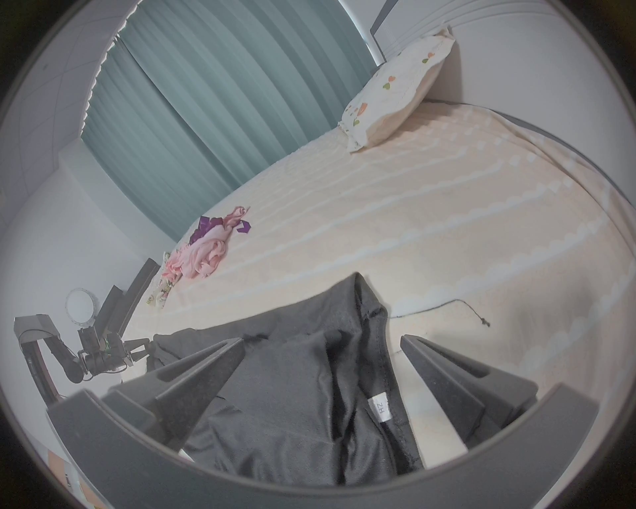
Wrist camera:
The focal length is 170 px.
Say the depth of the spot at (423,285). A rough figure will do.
From the viewpoint of this photo, the spot at (423,285) is 14cm away.
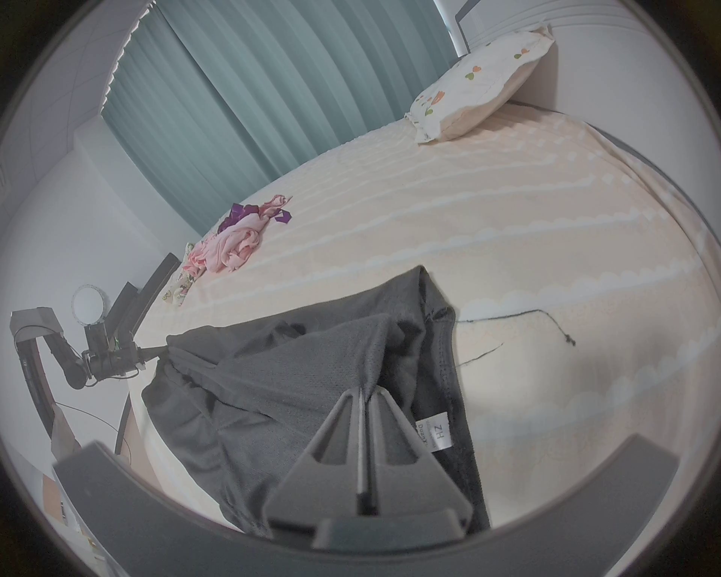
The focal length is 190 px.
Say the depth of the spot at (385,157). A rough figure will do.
From the viewpoint of this photo, the spot at (385,157) is 42cm away.
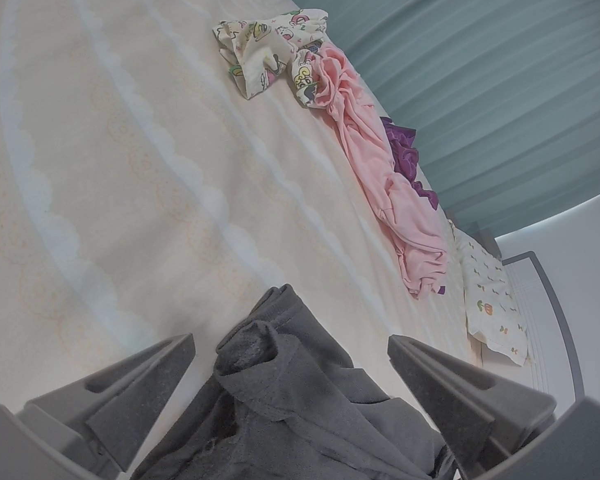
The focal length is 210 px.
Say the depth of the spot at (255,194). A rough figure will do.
From the viewpoint of this photo, the spot at (255,194) is 15cm away.
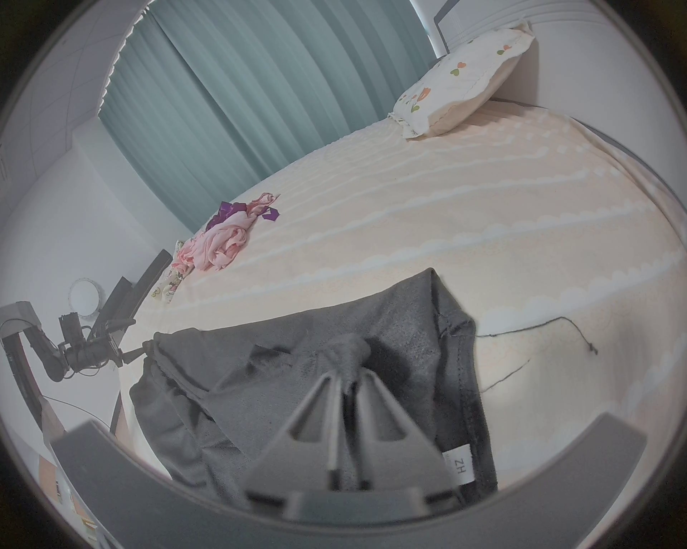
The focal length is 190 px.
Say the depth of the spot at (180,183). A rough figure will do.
From the viewpoint of this photo, the spot at (180,183) is 153cm away.
